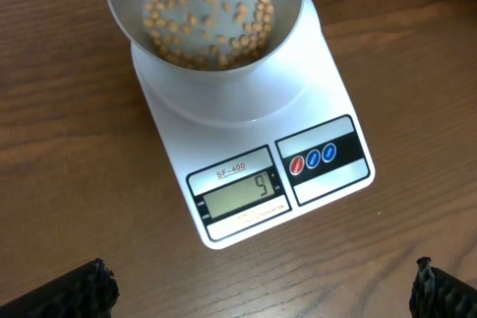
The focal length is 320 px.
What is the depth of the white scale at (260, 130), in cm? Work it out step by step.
Actual span ≈ 15.0 cm
Edge pixels: (167, 150), (342, 82)
Span in the image = √((342 - 167)² + (150 - 82)²) = 188 px
Distance = focal length × actual span / span in the image = 320 × 15.0 / 188 = 25.5 cm
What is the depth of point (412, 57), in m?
0.301
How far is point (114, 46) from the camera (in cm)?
26.3
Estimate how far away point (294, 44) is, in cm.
24.4
